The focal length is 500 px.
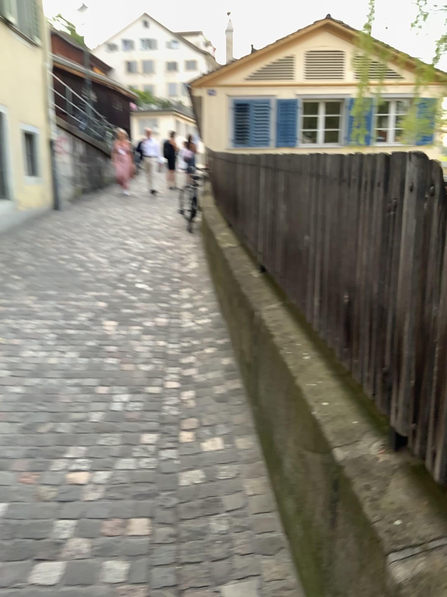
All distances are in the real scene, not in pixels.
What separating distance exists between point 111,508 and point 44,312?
8.12ft

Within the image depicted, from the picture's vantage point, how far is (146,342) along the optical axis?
3.61 m

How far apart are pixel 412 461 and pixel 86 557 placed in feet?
4.07

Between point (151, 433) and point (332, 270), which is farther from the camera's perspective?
point (151, 433)

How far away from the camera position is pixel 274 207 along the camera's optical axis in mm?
2309

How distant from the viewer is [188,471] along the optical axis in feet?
7.23

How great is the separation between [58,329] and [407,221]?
3.28 m

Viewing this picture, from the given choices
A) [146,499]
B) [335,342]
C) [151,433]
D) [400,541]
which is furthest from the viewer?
[151,433]

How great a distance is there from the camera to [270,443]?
6.56 feet

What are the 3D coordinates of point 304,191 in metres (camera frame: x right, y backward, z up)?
(0.28, -1.75, 0.37)

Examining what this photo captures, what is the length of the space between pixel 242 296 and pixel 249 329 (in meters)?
0.38

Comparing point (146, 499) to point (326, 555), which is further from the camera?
point (146, 499)

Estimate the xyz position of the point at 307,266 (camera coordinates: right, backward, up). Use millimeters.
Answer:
(288, -1742, 107)

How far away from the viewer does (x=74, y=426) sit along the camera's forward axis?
254 cm

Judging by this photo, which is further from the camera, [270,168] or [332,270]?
[270,168]

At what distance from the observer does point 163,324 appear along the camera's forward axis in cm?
398

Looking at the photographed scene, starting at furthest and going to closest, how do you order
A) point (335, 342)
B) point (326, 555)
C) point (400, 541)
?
point (335, 342)
point (326, 555)
point (400, 541)

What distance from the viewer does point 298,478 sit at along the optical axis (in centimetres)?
152

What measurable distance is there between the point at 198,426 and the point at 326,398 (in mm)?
1231

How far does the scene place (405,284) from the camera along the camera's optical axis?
0.99 meters

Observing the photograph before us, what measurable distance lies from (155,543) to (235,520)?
1.00 feet

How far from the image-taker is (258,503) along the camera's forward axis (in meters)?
1.97

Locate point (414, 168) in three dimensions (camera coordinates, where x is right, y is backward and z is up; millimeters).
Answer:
(350, -924, 237)
